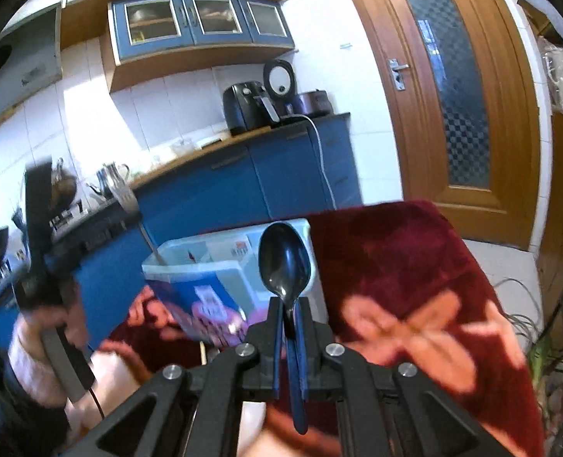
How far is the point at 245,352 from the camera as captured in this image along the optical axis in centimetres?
7.4

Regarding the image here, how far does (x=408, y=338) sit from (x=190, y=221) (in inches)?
27.75

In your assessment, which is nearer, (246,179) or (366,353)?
(366,353)

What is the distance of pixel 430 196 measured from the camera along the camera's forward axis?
1.152 m

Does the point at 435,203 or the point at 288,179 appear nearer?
the point at 288,179

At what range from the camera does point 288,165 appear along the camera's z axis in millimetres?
1019

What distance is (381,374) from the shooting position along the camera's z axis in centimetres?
6.4

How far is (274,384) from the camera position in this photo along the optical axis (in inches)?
2.47

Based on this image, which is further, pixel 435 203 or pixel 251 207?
pixel 435 203

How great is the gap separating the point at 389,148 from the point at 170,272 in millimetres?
1357

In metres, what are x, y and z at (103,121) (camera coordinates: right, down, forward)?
(-0.867, -0.541, 0.829)

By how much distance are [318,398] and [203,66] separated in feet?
4.962

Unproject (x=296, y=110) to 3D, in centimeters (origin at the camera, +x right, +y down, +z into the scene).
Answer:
(8.0, -67.1, 122.2)

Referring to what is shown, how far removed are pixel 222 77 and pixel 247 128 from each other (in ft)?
1.754

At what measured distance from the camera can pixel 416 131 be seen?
40.94 inches

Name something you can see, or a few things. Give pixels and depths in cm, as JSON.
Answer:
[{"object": "blanket-covered table", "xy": [402, 270], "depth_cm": 27.0}]

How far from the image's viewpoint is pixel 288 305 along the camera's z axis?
0.380 ft

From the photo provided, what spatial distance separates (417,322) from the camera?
21.1 cm
